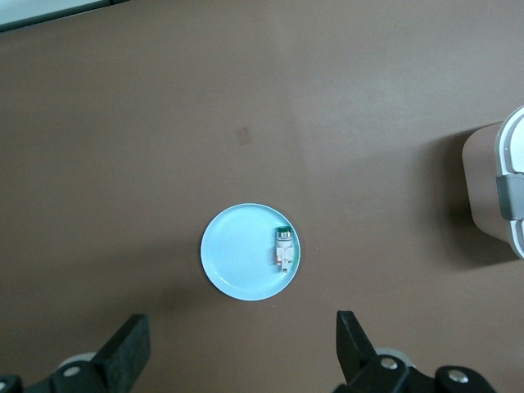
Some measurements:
fingers to the blue plate seen at (238, 255) forward along the gripper's pointing direction = 16.9 inches
the blue plate seen at (238, 255) sideways distance from gripper = 1.6 inches to the left
